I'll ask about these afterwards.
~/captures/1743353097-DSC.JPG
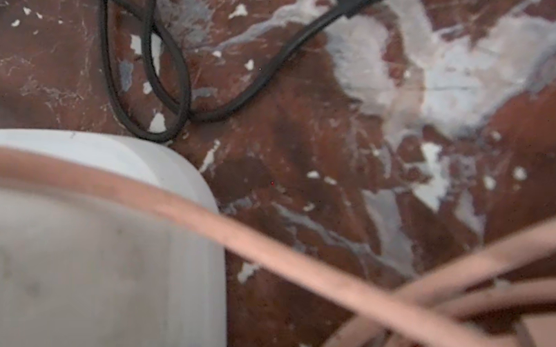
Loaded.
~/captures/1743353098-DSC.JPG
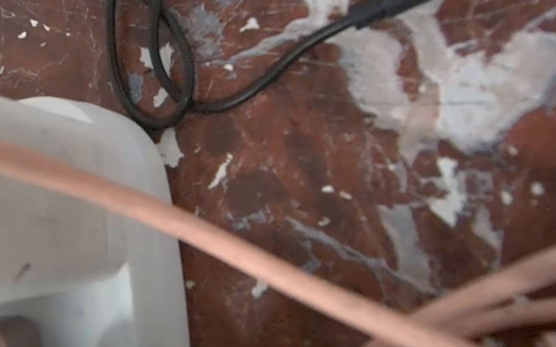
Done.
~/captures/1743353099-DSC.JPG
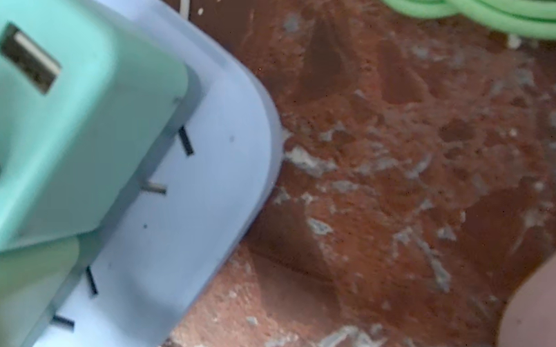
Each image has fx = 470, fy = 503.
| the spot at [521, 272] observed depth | 5.3in |
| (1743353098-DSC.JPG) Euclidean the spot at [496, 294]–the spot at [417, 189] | 1.3in |
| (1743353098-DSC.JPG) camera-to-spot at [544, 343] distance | 3.9in |
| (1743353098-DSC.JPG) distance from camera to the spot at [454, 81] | 4.5in |
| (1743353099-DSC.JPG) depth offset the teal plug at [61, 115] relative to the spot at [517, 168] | -2.8in |
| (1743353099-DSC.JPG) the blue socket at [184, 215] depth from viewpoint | 4.3in |
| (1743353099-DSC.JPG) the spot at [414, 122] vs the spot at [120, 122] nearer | the spot at [120, 122] |
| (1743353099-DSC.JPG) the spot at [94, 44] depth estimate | 2.4in |
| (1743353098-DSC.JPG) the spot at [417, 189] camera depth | 4.5in |
